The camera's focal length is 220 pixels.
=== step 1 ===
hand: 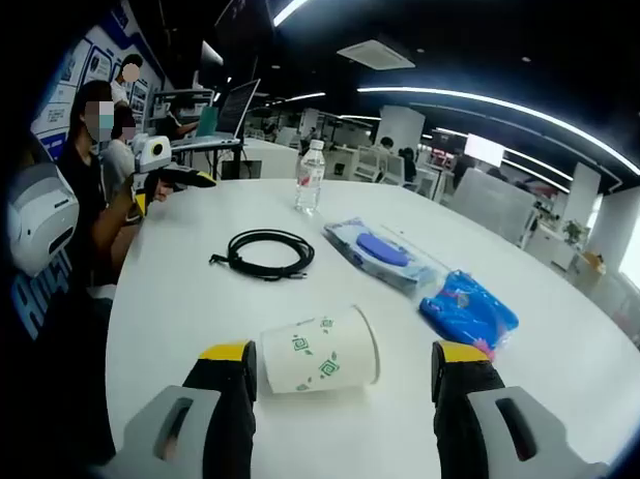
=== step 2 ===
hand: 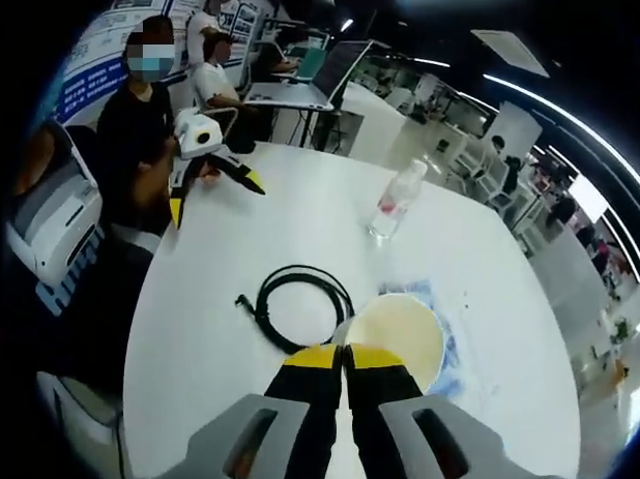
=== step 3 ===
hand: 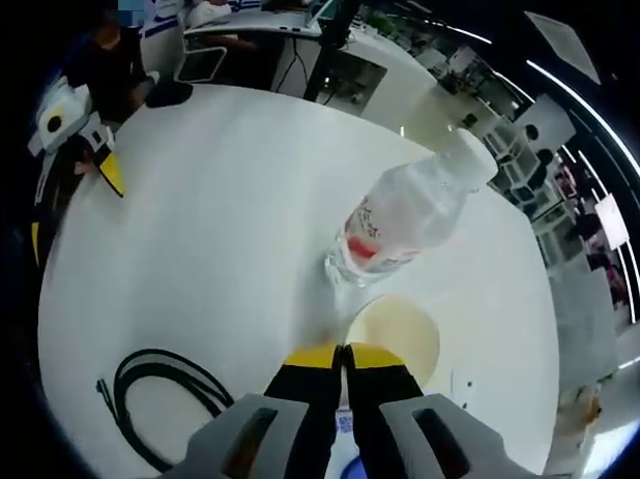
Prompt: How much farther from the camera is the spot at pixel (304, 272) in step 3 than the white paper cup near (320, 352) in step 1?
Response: 0.074 meters.

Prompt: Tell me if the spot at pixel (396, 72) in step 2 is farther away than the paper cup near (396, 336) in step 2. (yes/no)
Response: Yes.

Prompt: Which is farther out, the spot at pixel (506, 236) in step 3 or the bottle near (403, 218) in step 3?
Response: The spot at pixel (506, 236) in step 3.

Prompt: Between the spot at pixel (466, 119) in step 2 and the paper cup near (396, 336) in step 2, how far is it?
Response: 5.420 meters.

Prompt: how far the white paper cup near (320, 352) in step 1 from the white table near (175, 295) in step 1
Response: 0.204 meters.

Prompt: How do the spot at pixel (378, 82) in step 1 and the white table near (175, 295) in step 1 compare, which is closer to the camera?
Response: The white table near (175, 295) in step 1.

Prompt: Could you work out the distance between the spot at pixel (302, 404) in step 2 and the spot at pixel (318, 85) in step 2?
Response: 0.855 meters.

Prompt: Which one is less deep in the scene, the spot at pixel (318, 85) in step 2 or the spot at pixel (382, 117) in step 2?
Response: The spot at pixel (318, 85) in step 2.

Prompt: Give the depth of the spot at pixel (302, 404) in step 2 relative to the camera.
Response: 0.054 meters.

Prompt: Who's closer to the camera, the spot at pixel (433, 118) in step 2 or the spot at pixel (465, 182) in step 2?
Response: The spot at pixel (465, 182) in step 2.

